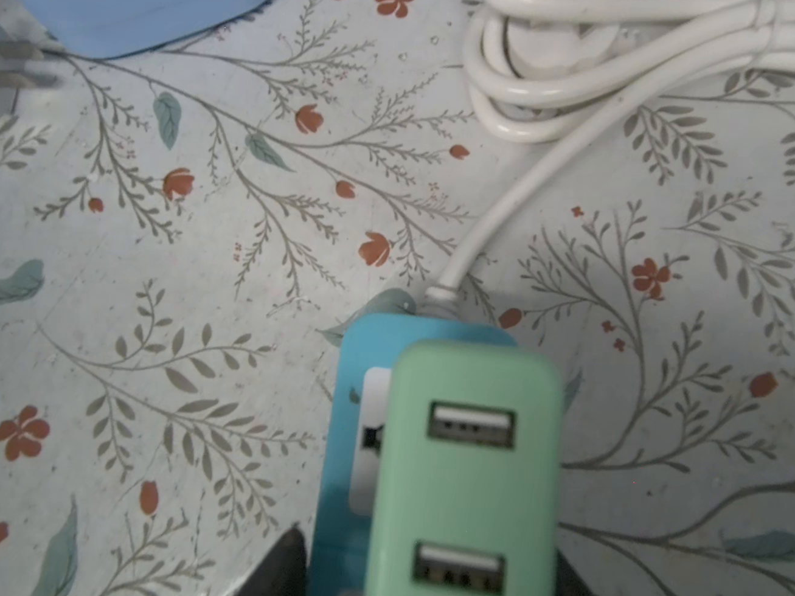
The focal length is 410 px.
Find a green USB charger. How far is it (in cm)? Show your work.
Pixel: (458, 590)
Edge pixels: (376, 494), (556, 513)
Size in the image = √((556 - 376)² + (513 - 494)²) = 181 px
Physical size ≈ 2.5 cm
Depth = focal length · physical size / size in the image = 410 · 2.5 / 181 = 5.7 cm
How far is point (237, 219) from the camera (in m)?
0.15
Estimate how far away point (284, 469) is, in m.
0.13
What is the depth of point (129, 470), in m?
0.13
